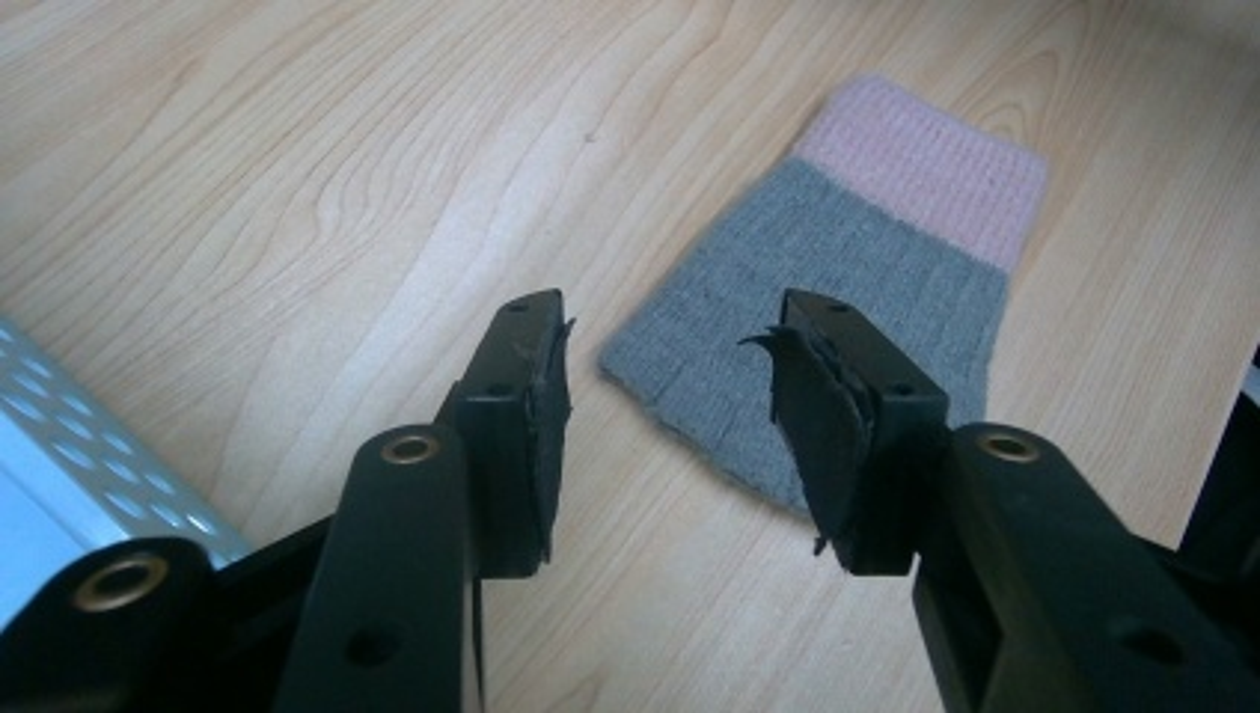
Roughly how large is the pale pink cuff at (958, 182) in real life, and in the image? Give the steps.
Real size ~ 8.0 cm
Endpoints: (822, 114), (1032, 219)
Apparent size = sqrt((1032 - 822)**2 + (219 - 114)**2) = 235 px
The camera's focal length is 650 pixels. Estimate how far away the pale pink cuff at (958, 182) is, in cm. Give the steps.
Distance = focal length * real size / apparent size = 650 * 8.0 / 235 = 22.1 cm
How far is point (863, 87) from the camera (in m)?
0.236
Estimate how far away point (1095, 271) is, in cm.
23.4
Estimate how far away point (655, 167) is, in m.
0.227
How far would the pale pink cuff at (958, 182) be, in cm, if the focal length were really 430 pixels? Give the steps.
Distance = focal length * real size / apparent size = 430 * 8.0 / 235 = 14.6 cm
